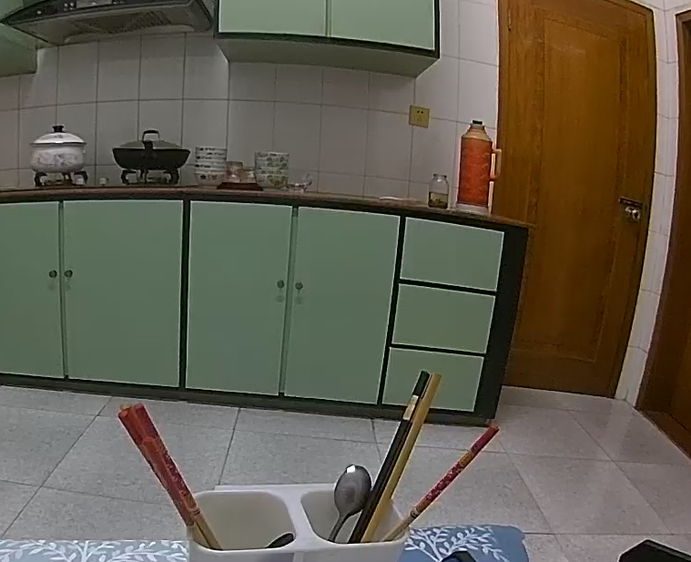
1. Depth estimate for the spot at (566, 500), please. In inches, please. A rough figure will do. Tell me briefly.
The spot at (566, 500) is at a depth of 64 in.
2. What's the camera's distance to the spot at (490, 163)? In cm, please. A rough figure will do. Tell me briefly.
In this image, the depth of the spot at (490, 163) is roughly 205 cm.
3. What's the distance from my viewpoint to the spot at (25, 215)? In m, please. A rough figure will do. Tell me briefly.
In this image, the depth of the spot at (25, 215) is roughly 1.80 m.
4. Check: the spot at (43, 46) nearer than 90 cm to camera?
no
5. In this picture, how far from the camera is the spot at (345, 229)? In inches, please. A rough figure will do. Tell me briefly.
In this image, the depth of the spot at (345, 229) is roughly 75 in.
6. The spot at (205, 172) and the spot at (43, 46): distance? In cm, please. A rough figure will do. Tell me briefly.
The distance separating the spot at (205, 172) and the spot at (43, 46) is roughly 114 cm.
